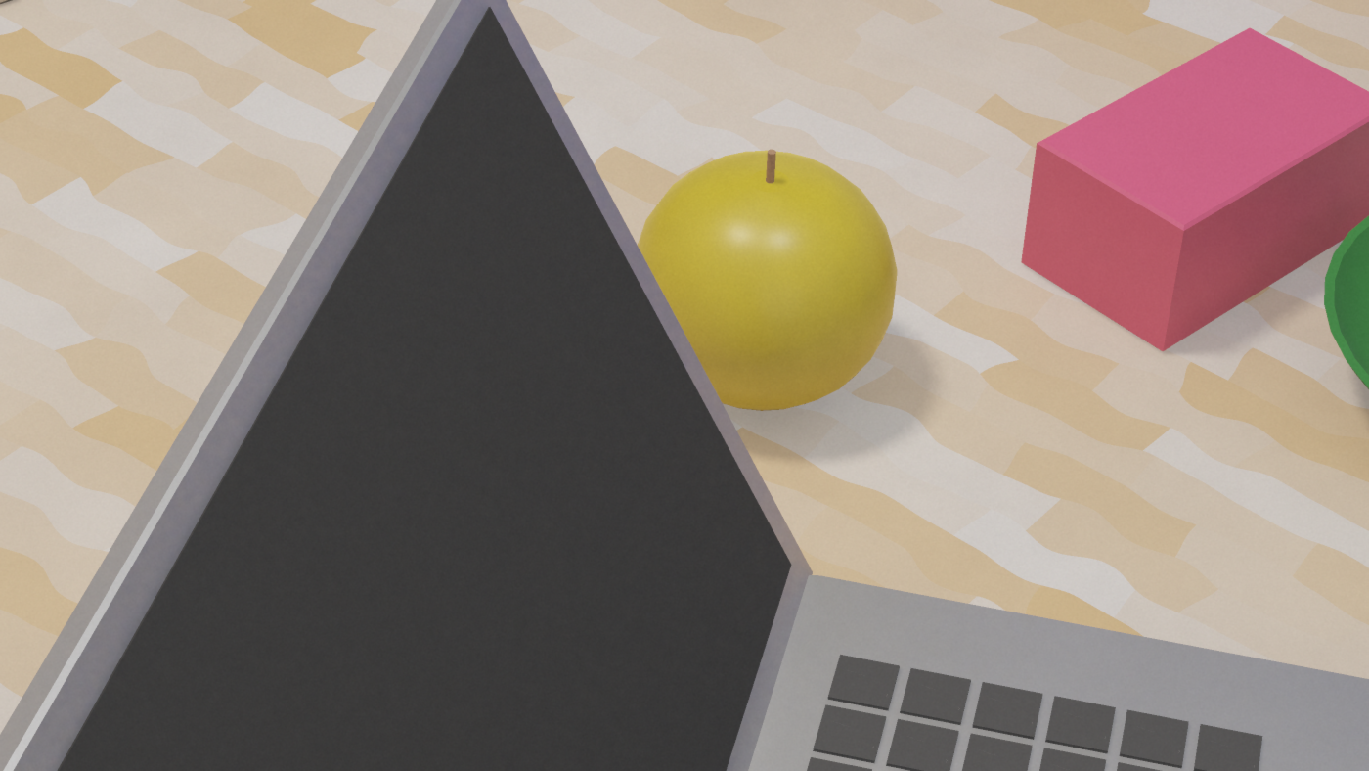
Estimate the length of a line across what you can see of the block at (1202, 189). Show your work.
True span: about 7.4 cm
Edges: (1139, 87), (1263, 287)
Span in the image = sqrt((1263 - 1139)^2 + (287 - 87)^2) = 235 px
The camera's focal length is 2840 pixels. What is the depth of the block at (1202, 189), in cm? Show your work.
Depth = focal length * true span / span in the image = 2840 * 7.4 / 235 = 89.4 cm
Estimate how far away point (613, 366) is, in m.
0.694
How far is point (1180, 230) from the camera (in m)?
0.841
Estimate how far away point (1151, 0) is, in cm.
102.8
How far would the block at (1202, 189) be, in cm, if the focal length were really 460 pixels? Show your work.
Depth = focal length * true span / span in the image = 460 * 7.4 / 235 = 14.5 cm
